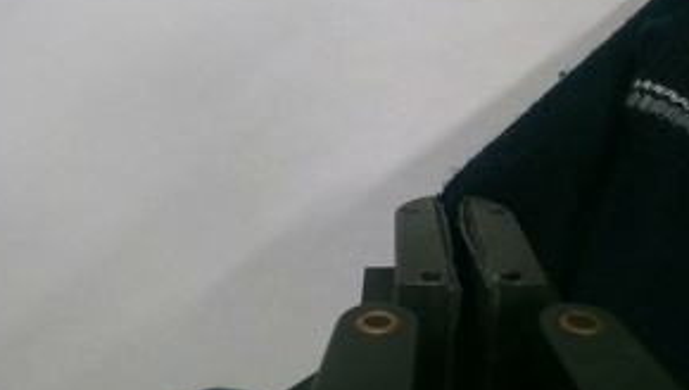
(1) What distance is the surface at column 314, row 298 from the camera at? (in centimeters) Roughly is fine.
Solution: 13 cm
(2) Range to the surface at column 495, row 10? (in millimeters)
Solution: 158 mm
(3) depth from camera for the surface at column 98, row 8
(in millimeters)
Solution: 165 mm
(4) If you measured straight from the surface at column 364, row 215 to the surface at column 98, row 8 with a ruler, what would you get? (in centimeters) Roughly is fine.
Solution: 10 cm
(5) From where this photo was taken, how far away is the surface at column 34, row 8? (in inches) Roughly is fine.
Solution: 7 in
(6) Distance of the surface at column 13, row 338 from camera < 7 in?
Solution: yes
